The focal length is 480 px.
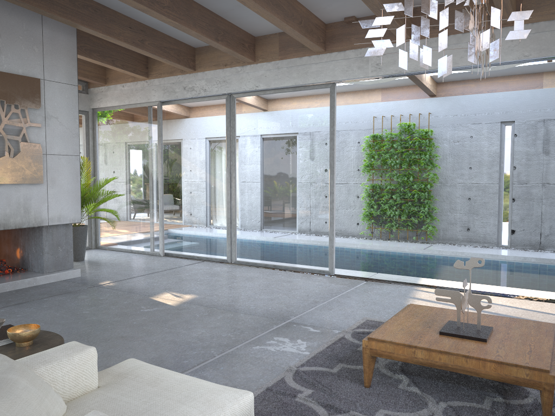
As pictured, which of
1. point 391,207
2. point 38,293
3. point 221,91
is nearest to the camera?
point 38,293

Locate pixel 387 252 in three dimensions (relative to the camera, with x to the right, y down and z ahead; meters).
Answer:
(2.14, 0.87, 9.38)

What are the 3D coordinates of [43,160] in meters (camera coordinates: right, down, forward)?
(-3.06, -0.62, 6.30)

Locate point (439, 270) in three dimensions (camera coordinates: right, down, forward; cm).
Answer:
(256, 99, 759)

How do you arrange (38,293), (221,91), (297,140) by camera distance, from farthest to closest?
(221,91), (297,140), (38,293)

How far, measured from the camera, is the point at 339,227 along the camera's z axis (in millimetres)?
11351

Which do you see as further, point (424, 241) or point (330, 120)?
point (424, 241)

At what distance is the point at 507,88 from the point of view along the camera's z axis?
9.41 metres

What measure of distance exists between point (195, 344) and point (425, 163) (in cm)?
742

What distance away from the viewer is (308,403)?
2979mm

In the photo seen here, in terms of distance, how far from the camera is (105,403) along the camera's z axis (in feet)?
7.65

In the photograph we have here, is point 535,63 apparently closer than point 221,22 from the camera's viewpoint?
No

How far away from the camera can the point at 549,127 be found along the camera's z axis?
354 inches

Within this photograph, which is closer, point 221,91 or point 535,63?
point 221,91

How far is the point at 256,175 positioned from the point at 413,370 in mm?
4572

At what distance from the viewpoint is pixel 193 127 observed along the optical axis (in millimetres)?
8141

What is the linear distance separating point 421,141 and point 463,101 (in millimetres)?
1128

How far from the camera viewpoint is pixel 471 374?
2853 millimetres

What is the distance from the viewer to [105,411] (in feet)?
7.40

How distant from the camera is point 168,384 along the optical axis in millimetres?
2564

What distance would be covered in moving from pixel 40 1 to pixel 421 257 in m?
7.10

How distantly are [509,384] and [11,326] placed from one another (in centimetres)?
330

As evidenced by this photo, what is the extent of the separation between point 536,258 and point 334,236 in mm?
3987
